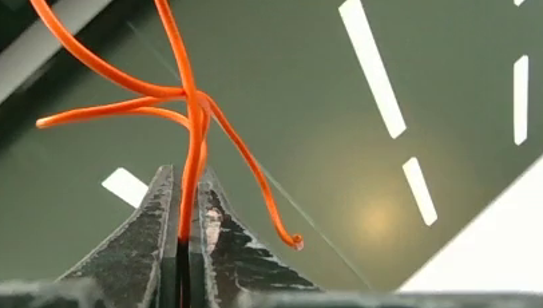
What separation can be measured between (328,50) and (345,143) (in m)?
0.231

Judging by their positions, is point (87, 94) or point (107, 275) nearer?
point (107, 275)

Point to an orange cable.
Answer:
[127,106]

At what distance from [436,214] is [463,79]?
1.072 feet

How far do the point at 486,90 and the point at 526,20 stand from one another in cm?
18.8

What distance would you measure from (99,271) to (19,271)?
4.715 ft

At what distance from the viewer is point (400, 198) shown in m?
1.408

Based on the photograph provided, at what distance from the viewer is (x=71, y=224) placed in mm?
1361

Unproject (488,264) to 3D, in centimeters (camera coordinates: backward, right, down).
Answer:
(-78.4, 27.0, 13.7)

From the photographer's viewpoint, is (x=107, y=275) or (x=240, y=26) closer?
(x=107, y=275)

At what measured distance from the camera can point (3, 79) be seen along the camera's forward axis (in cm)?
137.6

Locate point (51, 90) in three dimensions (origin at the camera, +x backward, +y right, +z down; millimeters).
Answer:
(-1391, -555, -159)

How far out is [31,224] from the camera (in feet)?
4.487

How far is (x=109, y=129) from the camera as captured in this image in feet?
4.519

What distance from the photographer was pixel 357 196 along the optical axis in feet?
4.603

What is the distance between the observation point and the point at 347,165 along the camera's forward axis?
1410mm

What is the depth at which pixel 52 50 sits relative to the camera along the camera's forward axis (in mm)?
1364

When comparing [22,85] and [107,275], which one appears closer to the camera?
[107,275]
